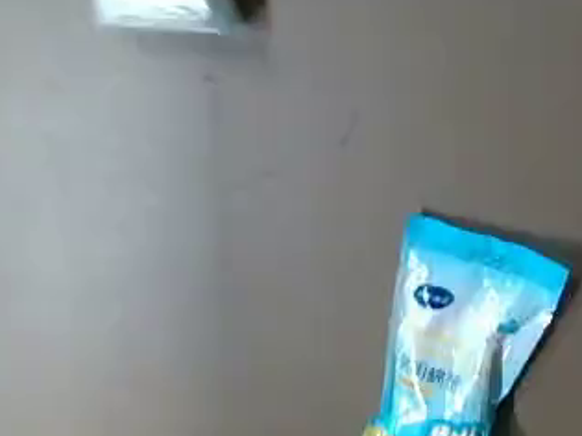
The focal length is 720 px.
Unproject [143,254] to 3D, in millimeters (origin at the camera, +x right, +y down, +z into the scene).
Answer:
(-91, 24, 468)

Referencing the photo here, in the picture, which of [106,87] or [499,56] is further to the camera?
[106,87]

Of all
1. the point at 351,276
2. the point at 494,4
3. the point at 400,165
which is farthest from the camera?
the point at 351,276

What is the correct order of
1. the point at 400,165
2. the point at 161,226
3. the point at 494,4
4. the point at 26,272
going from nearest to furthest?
the point at 494,4 → the point at 400,165 → the point at 161,226 → the point at 26,272

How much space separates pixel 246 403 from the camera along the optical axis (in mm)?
479

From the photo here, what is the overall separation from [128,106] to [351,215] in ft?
0.47

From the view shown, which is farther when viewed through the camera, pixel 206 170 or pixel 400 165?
pixel 206 170

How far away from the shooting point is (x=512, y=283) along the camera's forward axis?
0.39 meters

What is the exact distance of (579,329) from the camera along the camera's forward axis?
388 mm

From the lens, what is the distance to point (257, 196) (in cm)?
42.9

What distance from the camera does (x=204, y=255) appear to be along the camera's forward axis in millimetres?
454

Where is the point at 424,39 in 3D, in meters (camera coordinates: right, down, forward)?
(0.069, -0.091, 0.370)

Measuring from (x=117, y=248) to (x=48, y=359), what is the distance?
0.11 meters

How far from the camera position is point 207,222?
44.5 cm

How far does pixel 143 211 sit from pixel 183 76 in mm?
89

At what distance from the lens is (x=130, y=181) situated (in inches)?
17.89

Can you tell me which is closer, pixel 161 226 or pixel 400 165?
pixel 400 165

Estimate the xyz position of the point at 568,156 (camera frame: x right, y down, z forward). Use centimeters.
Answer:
(14.5, -3.3, 36.2)

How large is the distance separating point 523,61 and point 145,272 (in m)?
0.27

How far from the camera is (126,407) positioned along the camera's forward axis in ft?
1.69

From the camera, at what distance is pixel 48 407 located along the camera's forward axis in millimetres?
537

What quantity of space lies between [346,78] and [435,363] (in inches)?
6.71

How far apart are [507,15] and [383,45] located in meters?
0.07
